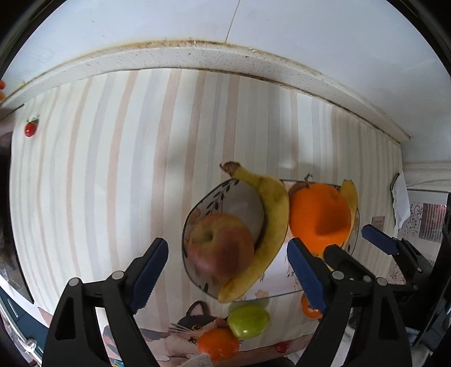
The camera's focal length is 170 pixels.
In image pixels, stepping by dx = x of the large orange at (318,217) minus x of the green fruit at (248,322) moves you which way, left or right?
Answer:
right
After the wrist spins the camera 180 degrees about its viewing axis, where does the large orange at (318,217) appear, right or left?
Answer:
left
